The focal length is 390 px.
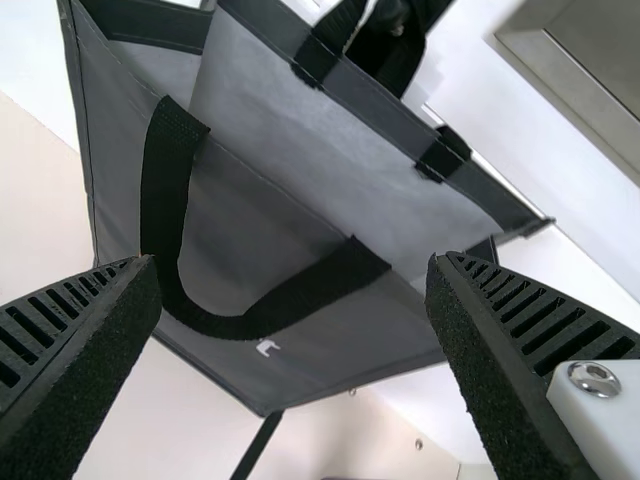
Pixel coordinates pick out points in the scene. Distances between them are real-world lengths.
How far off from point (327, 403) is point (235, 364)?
8.01 inches

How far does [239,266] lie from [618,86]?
0.39 meters

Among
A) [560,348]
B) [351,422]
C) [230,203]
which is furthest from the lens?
[351,422]

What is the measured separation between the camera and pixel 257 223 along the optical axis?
0.22 m

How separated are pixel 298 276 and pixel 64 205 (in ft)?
1.48

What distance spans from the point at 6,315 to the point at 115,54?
0.547 feet

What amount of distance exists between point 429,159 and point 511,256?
0.12m

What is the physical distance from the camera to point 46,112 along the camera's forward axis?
21.04 inches

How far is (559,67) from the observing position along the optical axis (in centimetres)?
37.6

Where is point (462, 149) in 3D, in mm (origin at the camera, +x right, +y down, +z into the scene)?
(101, -64, 278)

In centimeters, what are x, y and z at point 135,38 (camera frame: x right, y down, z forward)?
(-10.8, -11.7, 22.7)

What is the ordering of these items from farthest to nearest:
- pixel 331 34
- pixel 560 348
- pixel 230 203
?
pixel 331 34 > pixel 230 203 > pixel 560 348

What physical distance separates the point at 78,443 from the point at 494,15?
44.5 cm

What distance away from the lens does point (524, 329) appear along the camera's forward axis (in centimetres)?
8.1

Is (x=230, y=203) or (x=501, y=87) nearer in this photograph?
(x=230, y=203)

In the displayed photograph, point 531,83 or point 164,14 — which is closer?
point 164,14

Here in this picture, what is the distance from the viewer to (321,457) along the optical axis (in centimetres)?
53.6

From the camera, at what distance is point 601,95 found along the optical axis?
376mm

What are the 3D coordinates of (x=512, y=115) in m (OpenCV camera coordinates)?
(0.207, -0.134, 0.421)

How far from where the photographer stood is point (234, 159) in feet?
0.63

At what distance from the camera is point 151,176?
210 millimetres

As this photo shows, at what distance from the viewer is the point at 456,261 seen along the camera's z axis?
10.8 cm

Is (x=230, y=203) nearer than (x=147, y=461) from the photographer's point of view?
Yes
